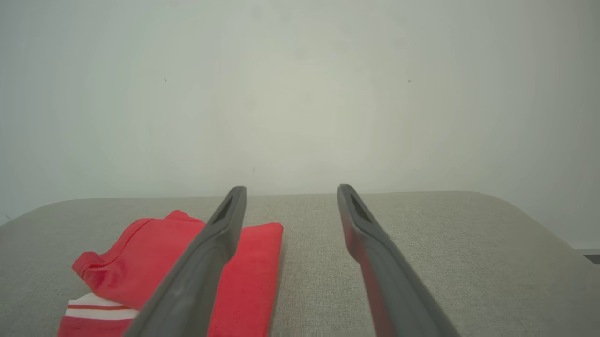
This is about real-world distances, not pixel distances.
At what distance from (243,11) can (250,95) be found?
0.482 ft

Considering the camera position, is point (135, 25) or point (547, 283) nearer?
point (547, 283)

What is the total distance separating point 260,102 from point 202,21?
17.9 centimetres

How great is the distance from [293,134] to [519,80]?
17.20 inches

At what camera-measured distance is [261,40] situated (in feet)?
1.398

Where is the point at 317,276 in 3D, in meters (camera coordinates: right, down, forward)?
(0.020, 0.119, 0.248)

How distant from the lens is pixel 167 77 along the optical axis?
462 millimetres

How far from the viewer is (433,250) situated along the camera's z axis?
0.297 m

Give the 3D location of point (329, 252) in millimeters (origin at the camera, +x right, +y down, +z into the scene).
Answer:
(37, 103, 278)

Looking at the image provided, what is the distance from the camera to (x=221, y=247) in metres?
0.078

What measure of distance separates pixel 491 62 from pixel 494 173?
0.236 meters

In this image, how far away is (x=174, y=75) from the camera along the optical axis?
459 millimetres

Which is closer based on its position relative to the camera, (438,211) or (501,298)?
(501,298)

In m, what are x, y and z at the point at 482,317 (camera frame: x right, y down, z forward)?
(0.177, 0.146, 0.213)

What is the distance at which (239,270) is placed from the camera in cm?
24.4

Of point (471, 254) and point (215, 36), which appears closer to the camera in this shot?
point (471, 254)

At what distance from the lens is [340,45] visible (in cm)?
42.4

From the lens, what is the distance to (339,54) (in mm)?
429

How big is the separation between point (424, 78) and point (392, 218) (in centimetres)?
28.1

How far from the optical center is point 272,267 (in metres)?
0.250

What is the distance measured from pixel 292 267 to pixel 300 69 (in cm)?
35.3
